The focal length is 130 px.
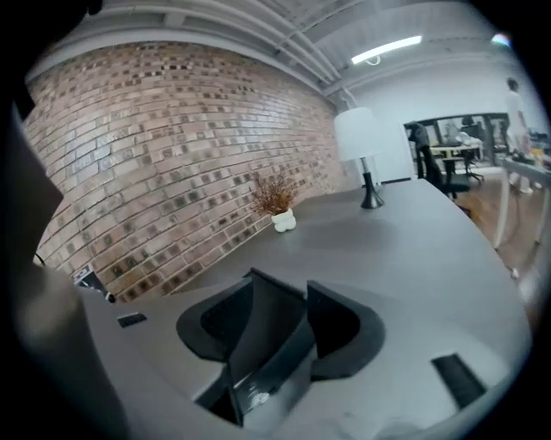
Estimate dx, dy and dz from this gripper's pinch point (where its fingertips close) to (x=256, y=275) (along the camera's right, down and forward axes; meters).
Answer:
(-0.027, 0.045, 0.102)

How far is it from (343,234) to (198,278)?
54.7 centimetres

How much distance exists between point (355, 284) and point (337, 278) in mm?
40

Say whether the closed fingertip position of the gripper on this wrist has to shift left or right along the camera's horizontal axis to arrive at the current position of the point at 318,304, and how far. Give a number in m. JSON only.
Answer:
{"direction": "right", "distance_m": 0.035}

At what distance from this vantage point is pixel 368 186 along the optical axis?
44.3 cm

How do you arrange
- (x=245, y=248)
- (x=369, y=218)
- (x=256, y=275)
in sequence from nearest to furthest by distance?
1. (x=256, y=275)
2. (x=369, y=218)
3. (x=245, y=248)

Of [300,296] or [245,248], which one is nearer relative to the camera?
[300,296]

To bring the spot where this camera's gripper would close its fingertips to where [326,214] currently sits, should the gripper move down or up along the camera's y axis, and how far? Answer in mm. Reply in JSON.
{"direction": "up", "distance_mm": 69}

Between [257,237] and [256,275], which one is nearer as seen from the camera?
[256,275]

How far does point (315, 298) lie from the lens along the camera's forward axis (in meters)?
0.08

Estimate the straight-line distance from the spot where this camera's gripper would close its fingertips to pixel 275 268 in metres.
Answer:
0.26

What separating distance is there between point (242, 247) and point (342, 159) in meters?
0.54

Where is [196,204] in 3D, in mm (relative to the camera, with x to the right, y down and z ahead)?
(-386, -67, 567)

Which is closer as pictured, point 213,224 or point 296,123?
point 213,224

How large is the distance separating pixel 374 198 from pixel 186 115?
100.0 cm

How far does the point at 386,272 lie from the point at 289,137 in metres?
1.23

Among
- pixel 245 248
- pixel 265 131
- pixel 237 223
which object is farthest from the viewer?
pixel 265 131

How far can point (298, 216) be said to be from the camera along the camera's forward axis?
0.69 m

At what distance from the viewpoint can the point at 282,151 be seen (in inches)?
39.58

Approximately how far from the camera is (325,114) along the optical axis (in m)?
1.87

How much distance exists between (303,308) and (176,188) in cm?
66.3

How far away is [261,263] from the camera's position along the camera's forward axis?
39.8 cm

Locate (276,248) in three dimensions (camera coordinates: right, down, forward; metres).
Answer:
(0.000, 0.109, 0.447)

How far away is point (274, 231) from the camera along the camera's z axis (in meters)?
0.61

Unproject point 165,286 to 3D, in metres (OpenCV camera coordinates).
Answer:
(-0.503, 0.312, 0.439)

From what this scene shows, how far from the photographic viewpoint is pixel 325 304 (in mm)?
70

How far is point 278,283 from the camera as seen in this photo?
176 millimetres
